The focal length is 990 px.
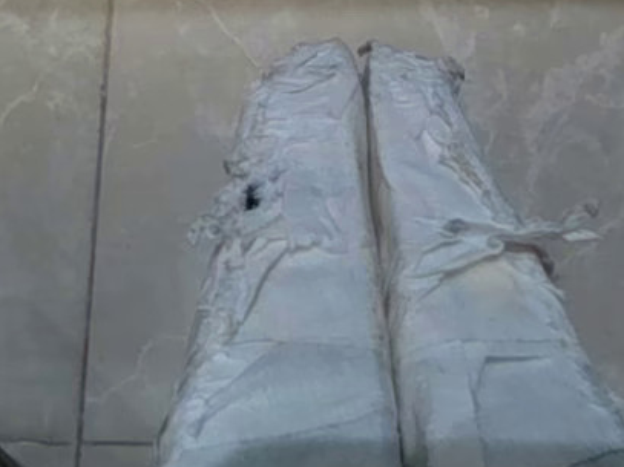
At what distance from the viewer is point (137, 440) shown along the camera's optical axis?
0.68 meters

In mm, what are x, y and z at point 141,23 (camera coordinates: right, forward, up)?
(-130, 734, 159)

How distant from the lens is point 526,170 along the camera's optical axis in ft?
2.33

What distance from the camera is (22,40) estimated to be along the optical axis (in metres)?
0.73

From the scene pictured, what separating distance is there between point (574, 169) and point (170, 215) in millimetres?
288

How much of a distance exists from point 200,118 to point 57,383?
211mm

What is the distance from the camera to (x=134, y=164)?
2.328ft

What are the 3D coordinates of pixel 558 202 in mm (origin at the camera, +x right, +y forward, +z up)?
(172, 701, 22)

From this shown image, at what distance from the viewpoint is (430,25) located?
2.400 ft

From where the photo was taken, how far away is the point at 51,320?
68.7 cm

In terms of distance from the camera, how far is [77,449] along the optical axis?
2.214 feet

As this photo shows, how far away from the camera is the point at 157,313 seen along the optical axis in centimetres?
68.6

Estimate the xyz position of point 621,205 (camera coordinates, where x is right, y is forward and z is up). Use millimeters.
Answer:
(215, 699, 20)

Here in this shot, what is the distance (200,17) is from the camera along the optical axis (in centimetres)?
73.4
